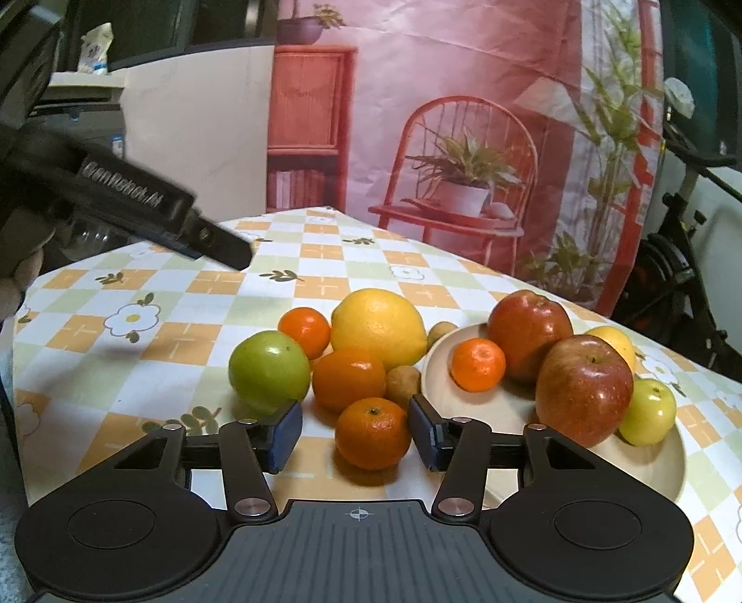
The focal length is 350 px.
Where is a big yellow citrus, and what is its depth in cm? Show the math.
Position in the image: (378, 327)
Opposite edges: (333, 310), (427, 345)
Apparent size = sqrt((427 - 333)^2 + (345 - 310)^2) = 100 px
Real size: about 6.4 cm
Distance from the camera = focal length * real size / apparent size = 350 * 6.4 / 100 = 22.4 cm
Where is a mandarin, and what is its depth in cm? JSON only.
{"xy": [373, 433], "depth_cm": 14.8}
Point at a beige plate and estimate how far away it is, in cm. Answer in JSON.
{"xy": [519, 417], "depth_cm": 19.6}
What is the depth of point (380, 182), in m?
0.833
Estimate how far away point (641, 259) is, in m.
0.933
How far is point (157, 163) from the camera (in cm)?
102.5
